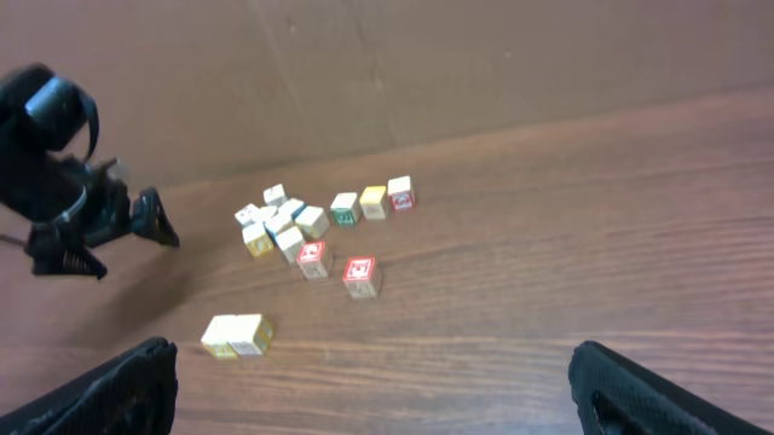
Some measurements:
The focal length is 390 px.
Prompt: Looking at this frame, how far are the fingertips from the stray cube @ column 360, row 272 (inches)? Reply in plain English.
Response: The stray cube @ column 360, row 272 is located 12.4 in from the end effector's fingertips.

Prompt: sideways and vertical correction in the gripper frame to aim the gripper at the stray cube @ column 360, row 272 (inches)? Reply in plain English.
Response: In the tool frame, pointing the fingers straight at the stray cube @ column 360, row 272 calls for a shift of 1.0 in left and 6.0 in down.

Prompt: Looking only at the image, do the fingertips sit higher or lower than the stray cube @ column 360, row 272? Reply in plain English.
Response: The fingertips are lower in the image.

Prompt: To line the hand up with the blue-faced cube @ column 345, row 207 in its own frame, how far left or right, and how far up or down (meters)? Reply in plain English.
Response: The sideways and vertical offset from the gripper's axis to the blue-faced cube @ column 345, row 207 is 0.053 m left and 0.132 m down.

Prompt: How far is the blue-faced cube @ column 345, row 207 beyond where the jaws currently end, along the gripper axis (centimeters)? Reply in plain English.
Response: Ignoring sideways offset, the blue-faced cube @ column 345, row 207 is ahead of the fingertips along the approach axis by 40.0 cm.

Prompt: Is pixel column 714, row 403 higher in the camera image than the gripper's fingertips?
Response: No.

